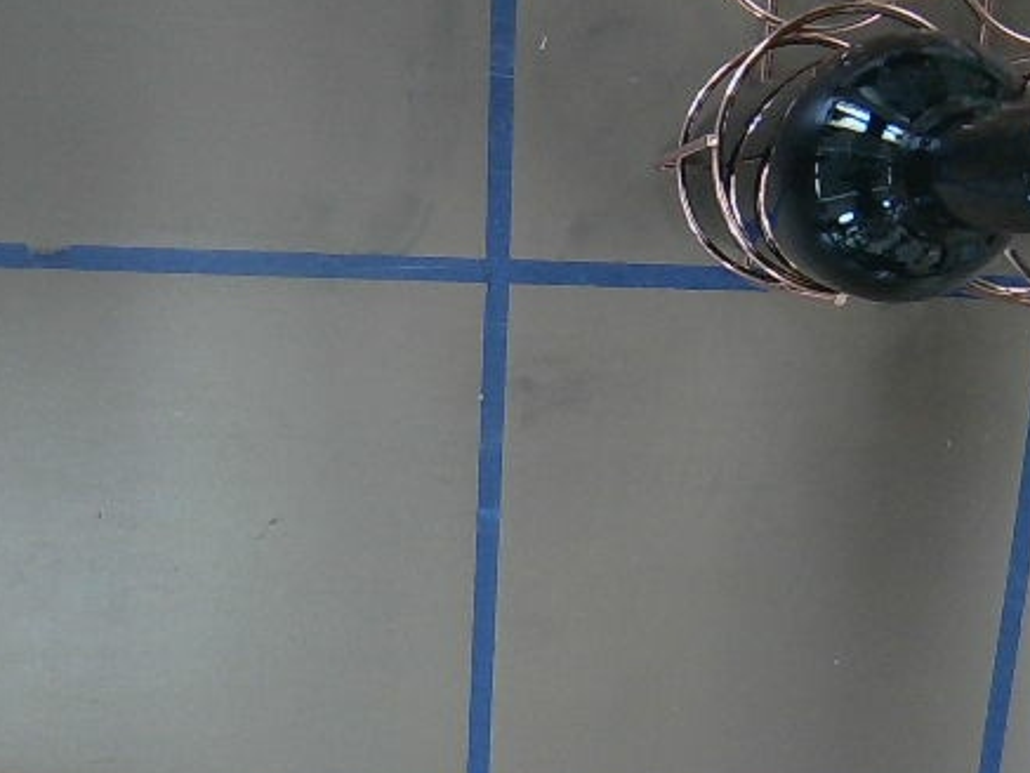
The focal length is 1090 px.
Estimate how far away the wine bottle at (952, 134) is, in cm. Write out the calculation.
True size ≈ 6.0 cm
Edge pixels: (919, 37), (995, 255)
Size in pixels = √((995 - 919)² + (255 - 37)²) = 231 px
Depth = focal length · true size / size in pixels = 1090 · 6.0 / 231 = 28.3 cm
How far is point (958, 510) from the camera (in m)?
0.478
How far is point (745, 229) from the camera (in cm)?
36.3
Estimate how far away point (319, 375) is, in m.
0.455
